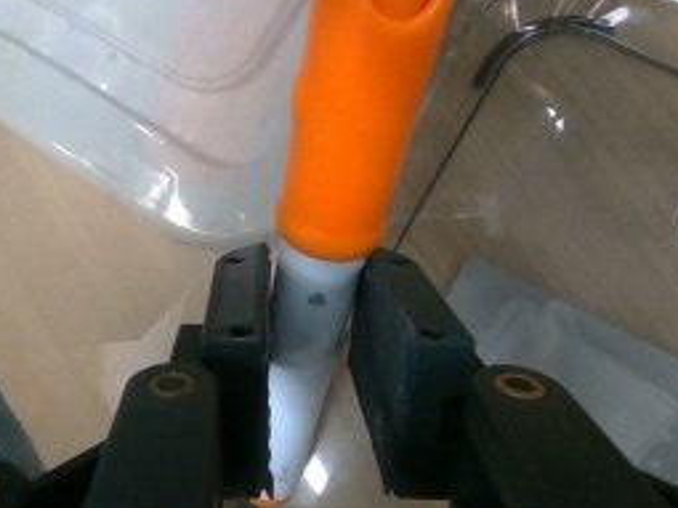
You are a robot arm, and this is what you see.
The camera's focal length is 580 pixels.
**Question:** For this image, determine the depth of the pale label at <596, 363>. Answer in a sentence.
**Answer:** The depth of the pale label at <596, 363> is 6.0 inches.

**Question:** distance between the point at <171, 46> and the pale label at <596, 363>? Answer in a sentence.
**Answer:** Taking depth into account, the point at <171, 46> and the pale label at <596, 363> are 5.5 inches apart.

**Question:** Which is closer: the point at <54, 485>, the point at <551, 251>? Answer in a sentence.
**Answer:** Of the point at <54, 485> and the point at <551, 251>, the camera is closer to the point at <54, 485>.

**Question:** Depth of the point at <171, 46> from the viewer? Answer in a sentence.
**Answer:** The camera is separated from the point at <171, 46> by 6.2 inches.

**Question:** Tell me how far into the scene the point at <150, 309> sits, measured from the camera. Answer in a sentence.
**Answer:** Looking through the camera, the point at <150, 309> is about 6.5 inches away.

**Question:** distance from camera to the point at <530, 49>? Answer in a sentence.
**Answer:** The depth at the point at <530, 49> is 6.0 inches.

**Question:** How far off is the point at <216, 224> from whoever took this picture? Answer in a sentence.
**Answer:** The point at <216, 224> lies at roughly 6.1 inches from the camera.

